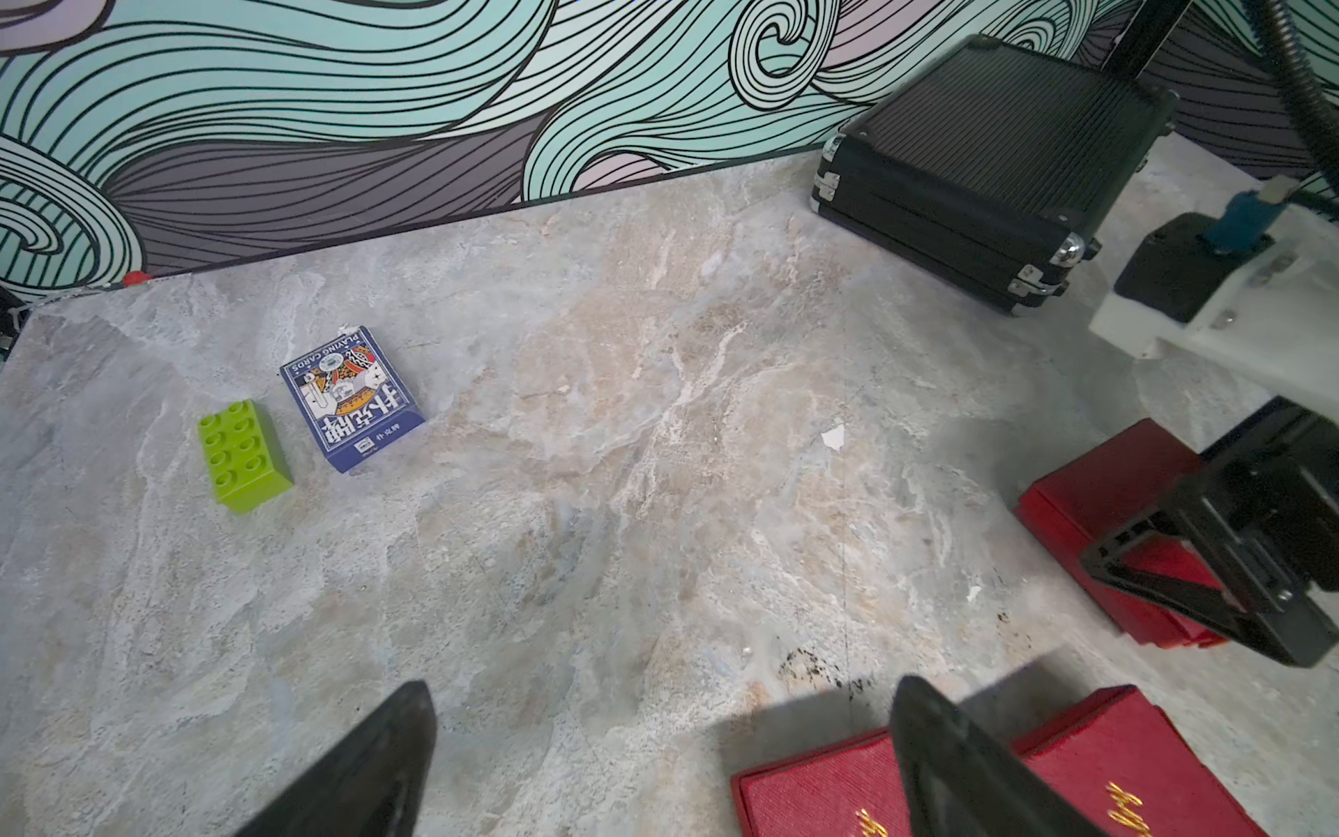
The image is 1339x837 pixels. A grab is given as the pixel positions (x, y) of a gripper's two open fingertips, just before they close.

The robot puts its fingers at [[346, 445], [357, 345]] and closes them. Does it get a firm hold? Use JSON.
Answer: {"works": false, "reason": "too_narrow"}

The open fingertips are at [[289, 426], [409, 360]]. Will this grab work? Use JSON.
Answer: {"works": true}

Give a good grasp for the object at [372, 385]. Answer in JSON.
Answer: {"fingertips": [[295, 431], [409, 365]]}

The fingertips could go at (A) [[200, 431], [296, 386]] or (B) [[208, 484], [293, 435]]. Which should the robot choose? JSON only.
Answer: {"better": "B", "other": "slips"}

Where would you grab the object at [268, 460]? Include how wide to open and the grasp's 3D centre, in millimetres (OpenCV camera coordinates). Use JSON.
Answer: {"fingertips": [[204, 482], [295, 434]], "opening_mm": 54, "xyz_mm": [-264, 18, 302]}

